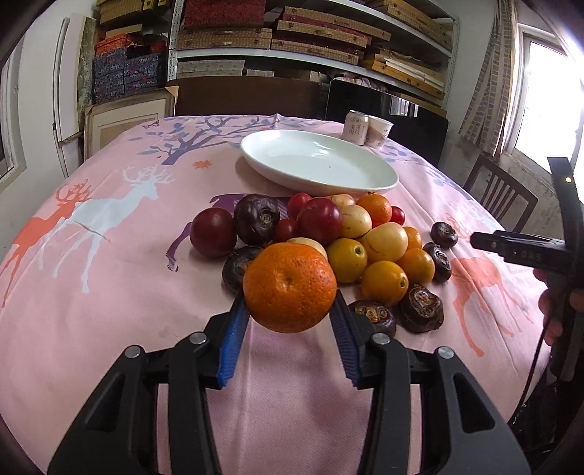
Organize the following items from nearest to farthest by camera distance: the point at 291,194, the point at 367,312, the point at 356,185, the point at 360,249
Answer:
the point at 367,312, the point at 360,249, the point at 291,194, the point at 356,185

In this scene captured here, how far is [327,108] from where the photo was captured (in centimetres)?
110.5

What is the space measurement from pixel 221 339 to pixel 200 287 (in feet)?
0.32

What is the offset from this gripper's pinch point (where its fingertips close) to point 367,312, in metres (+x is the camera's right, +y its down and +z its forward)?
(0.054, 0.014, 0.010)

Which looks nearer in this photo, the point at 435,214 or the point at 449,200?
the point at 435,214

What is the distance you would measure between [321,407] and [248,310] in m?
0.07

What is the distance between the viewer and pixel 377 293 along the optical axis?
6.04 inches

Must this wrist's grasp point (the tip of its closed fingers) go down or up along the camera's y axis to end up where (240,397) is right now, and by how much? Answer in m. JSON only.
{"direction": "down", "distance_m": 0.055}

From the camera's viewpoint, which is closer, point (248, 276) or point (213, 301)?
point (248, 276)

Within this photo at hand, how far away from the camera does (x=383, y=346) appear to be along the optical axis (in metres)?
0.07

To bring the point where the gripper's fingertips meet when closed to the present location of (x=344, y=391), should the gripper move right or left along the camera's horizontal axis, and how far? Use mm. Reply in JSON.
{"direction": "right", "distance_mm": 34}

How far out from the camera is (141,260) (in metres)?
0.17

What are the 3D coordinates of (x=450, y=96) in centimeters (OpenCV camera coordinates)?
(128.2, -113.8, 114.3)

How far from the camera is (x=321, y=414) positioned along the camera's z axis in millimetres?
100

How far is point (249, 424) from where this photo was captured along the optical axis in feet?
0.30

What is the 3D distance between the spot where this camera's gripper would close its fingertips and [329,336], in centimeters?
4.4

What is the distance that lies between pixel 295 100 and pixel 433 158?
1.09m

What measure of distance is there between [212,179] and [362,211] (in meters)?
0.20

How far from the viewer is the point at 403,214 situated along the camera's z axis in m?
0.25

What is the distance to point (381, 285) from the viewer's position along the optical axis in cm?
15.2

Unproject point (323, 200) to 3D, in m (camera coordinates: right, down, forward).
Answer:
(0.029, -0.033, 0.182)

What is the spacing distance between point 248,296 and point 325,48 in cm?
143.6

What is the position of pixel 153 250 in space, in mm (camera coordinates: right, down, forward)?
(-124, 8, 180)

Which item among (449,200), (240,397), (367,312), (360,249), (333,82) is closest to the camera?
(240,397)

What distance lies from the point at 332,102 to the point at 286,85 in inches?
11.01

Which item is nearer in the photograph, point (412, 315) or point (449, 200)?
point (412, 315)

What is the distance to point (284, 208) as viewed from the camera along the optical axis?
261mm
